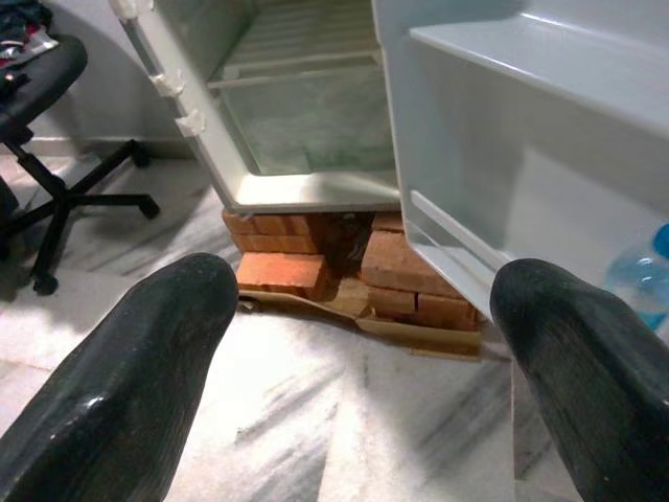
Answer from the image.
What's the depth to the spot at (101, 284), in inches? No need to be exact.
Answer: 46
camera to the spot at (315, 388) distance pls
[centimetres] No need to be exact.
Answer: 84
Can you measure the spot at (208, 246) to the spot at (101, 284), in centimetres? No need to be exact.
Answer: 31
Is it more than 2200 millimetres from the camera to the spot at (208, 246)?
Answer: No
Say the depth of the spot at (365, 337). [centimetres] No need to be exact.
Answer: 89
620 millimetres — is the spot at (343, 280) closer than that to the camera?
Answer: No
